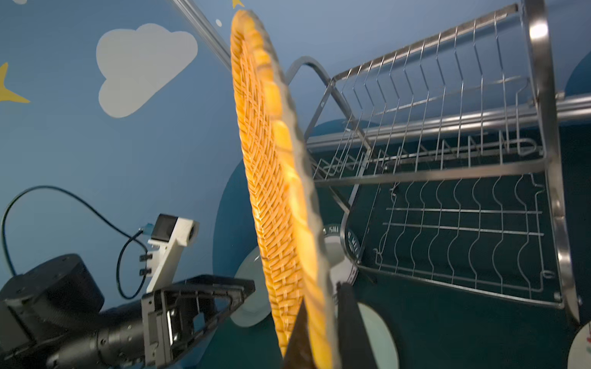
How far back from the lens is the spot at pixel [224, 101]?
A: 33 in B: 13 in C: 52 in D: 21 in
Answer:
A
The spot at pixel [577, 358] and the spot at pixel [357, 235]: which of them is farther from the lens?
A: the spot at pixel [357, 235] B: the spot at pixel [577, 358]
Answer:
A
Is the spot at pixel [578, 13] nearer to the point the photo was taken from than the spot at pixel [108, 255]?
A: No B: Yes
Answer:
B
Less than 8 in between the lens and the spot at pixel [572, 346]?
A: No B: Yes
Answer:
A
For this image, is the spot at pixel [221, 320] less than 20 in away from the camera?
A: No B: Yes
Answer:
B
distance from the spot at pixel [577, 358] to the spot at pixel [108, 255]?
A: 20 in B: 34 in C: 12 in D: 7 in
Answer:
B
